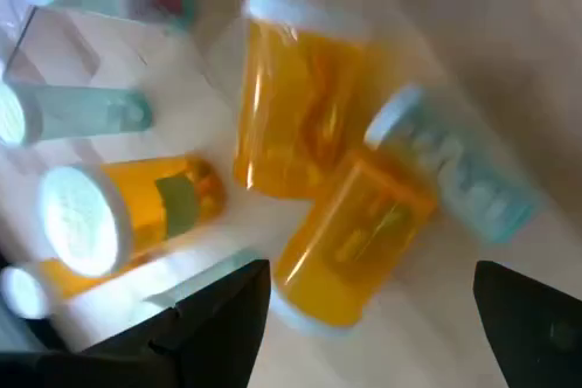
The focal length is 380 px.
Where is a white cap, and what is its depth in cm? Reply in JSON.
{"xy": [84, 216], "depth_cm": 14.5}
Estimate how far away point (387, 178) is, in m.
0.129
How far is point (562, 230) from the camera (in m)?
0.142
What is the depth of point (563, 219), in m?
0.141
